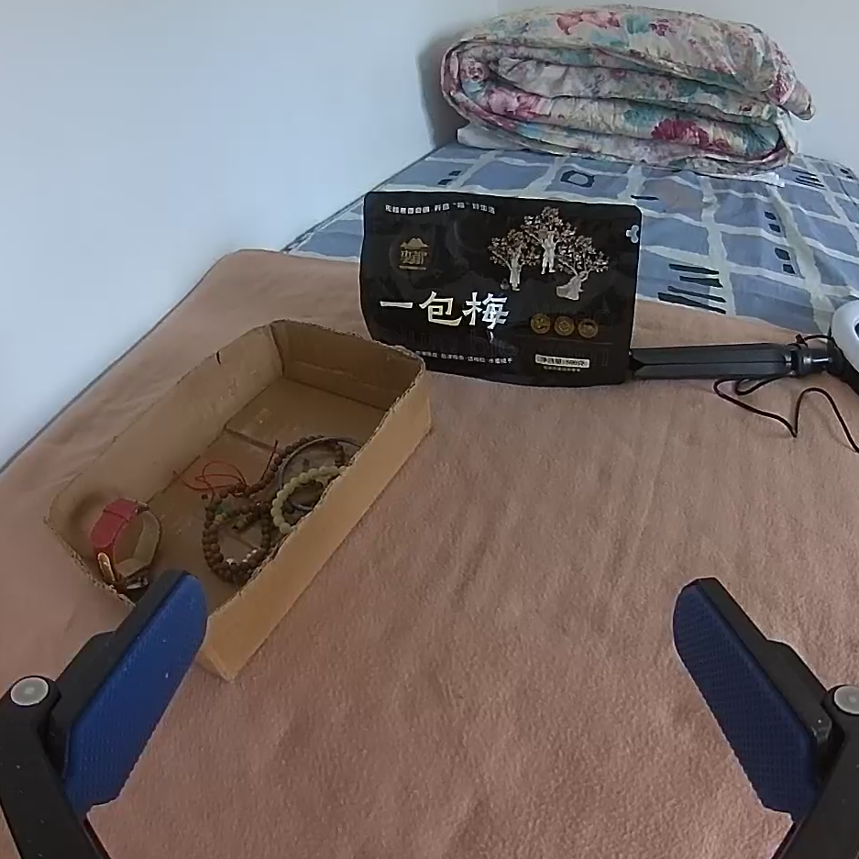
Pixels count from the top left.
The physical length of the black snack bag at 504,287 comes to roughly 231 mm.
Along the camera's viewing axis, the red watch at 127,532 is 313 mm out.
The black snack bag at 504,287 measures 156 mm across.
